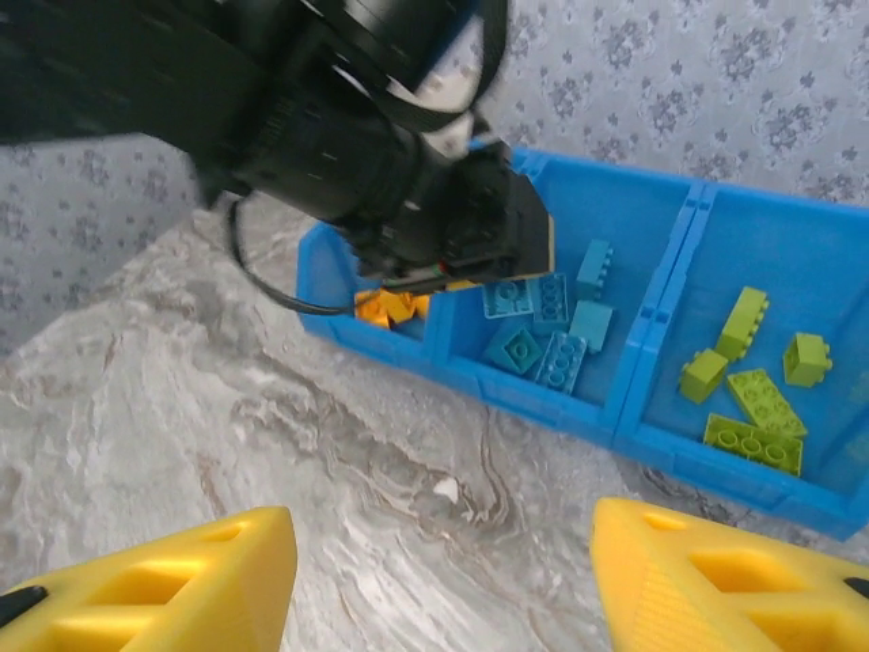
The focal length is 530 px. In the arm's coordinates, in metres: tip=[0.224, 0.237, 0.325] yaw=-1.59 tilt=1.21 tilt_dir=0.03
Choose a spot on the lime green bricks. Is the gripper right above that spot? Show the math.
Lime green bricks: pixel (747, 408)
Spot straight below the gripper: below the image
Error right in the image ≈ 0.207 m
Error up in the image ≈ 0.204 m
Image right, in the arm's axes = (cos(yaw), sin(yaw)) = (cos(-1.59), sin(-1.59)) = (-0.019, -1.000)
Image up, in the arm's axes = (-sin(yaw), cos(yaw)) = (1.000, -0.019)
Move = error right × image right + error up × image up = 0.207 × (-0.019, -1.000) + 0.204 × (1.000, -0.019) = (0.200, -0.211) m
Target = tip + move = (0.224, 0.237) + (0.200, -0.211) = (0.424, 0.026) m
Distance to move = √(0.200² + (-0.211)²) = 0.291 m
Lined up (within 0.02 m)? 0.291 ≥ 0.02, so no
